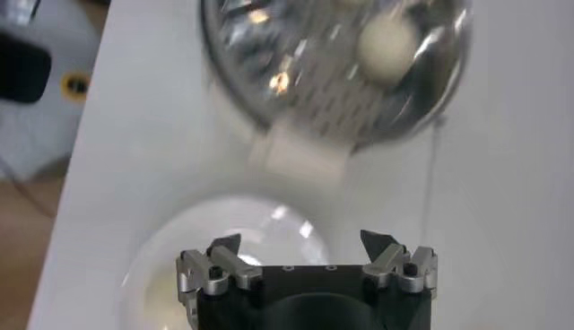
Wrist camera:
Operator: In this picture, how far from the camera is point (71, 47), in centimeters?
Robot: Somewhere near 84.7 centimeters.
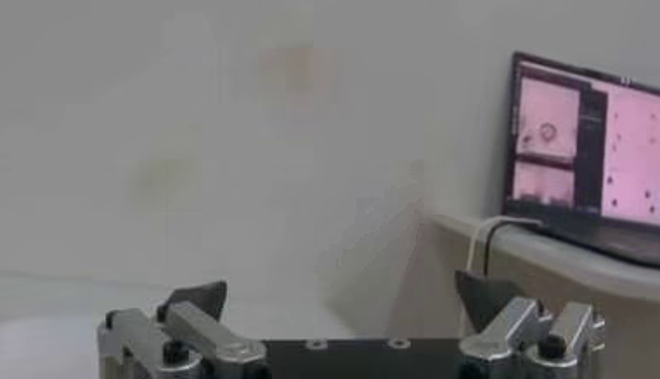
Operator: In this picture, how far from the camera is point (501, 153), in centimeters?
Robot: Somewhere near 89.3 centimeters.
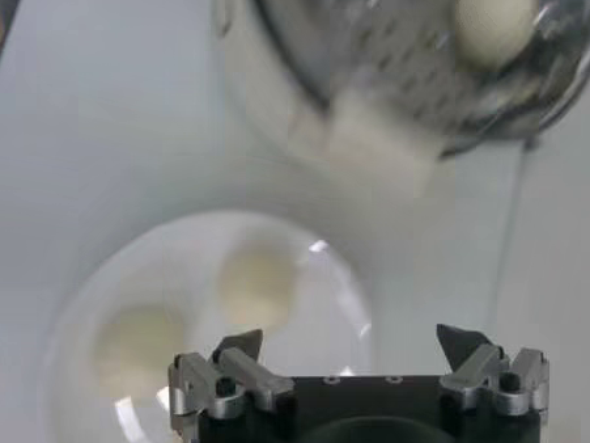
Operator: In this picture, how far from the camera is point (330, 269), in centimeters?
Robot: Somewhere near 45.3 centimeters.
